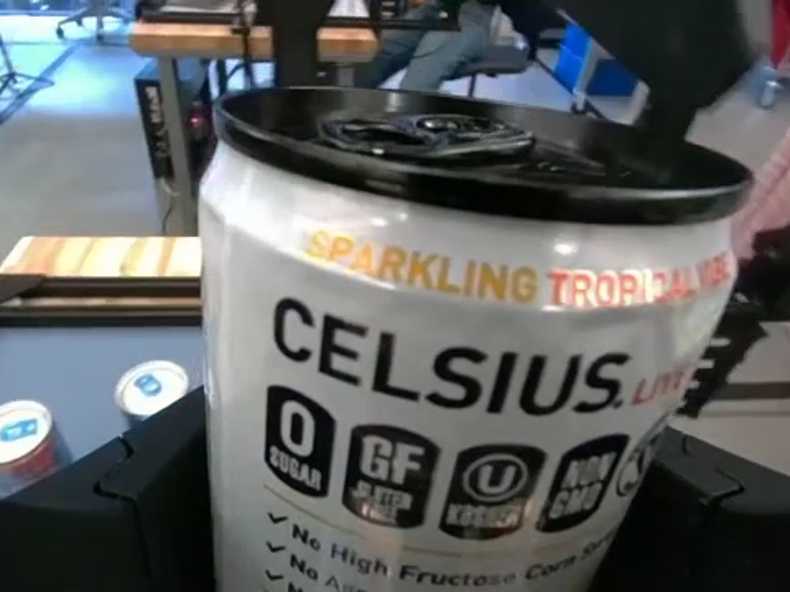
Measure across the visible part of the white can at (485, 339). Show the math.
Actual span ≈ 5.5 cm
Endpoints: (206, 339), (708, 339)
Span in the image = 708 - 206 = 502 px
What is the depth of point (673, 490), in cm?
6.3
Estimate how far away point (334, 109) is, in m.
0.085
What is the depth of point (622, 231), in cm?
4.7
